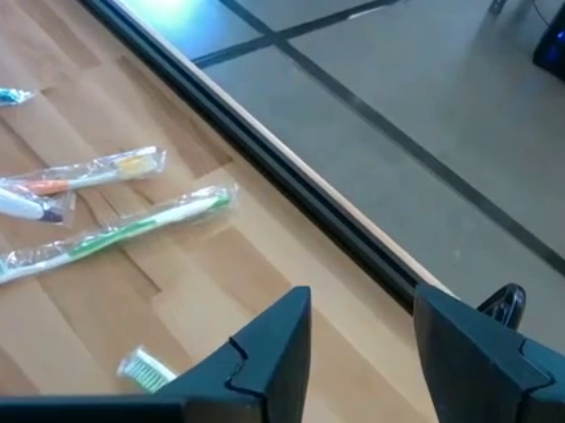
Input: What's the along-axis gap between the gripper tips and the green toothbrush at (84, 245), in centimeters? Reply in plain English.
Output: The forward offset of the green toothbrush at (84, 245) from the gripper's fingertips along the tool axis is 18.2 cm.
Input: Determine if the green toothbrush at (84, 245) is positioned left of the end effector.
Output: yep
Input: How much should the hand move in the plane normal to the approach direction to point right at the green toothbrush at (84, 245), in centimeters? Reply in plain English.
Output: The in-plane displacement from the gripper axis to the green toothbrush at (84, 245) amounts to 18.5 cm left and 5.8 cm down.
